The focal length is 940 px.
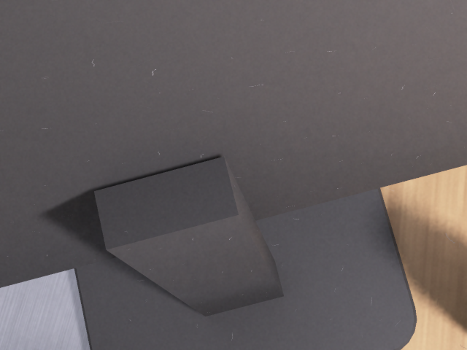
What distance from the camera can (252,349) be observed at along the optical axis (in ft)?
2.056

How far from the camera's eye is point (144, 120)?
323mm

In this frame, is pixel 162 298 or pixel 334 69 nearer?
pixel 334 69

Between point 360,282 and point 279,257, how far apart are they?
57mm

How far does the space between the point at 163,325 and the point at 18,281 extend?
0.147 m

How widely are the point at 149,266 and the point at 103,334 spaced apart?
0.228 metres

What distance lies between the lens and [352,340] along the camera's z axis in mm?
620

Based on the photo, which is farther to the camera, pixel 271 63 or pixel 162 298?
pixel 162 298

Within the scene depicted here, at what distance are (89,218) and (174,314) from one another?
226 millimetres

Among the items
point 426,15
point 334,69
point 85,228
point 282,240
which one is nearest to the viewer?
point 426,15

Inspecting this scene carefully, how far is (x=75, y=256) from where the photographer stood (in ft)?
1.614

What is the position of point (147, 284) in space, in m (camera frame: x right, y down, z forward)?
(-0.059, 0.075, 0.646)

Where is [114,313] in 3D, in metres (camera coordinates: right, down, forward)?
(-0.082, 0.095, 0.644)

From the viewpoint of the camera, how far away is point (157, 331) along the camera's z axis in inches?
25.09

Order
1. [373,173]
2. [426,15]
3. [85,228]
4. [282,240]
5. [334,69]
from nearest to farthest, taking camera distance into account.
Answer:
[426,15], [334,69], [85,228], [373,173], [282,240]

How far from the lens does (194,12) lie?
0.828 ft

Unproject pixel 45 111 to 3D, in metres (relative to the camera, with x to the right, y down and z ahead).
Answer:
(-0.059, -0.020, 0.293)

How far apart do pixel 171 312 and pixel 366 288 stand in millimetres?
133

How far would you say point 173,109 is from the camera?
31.9 cm

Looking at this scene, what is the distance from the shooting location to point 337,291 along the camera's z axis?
0.629 m

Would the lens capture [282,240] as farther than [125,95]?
Yes

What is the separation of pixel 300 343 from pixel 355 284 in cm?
5.3

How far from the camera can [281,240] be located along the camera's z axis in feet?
2.107
